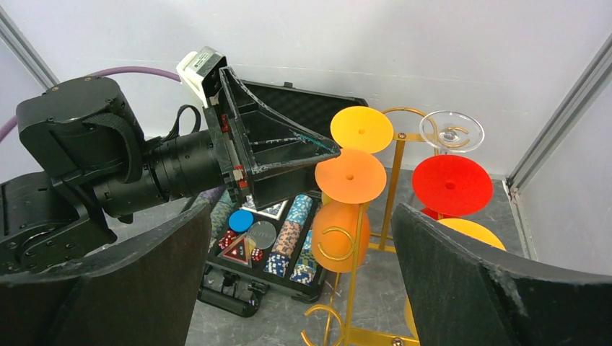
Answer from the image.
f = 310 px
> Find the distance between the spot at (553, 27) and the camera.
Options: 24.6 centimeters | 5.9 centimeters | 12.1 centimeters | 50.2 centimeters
50.2 centimeters
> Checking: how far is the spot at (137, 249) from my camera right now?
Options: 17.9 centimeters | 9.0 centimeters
9.0 centimeters
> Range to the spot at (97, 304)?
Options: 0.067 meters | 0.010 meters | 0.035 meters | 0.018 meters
0.067 meters
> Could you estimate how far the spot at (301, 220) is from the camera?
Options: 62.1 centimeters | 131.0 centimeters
62.1 centimeters
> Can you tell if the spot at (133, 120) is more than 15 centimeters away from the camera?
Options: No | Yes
Yes
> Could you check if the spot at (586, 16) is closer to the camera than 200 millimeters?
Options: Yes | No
No
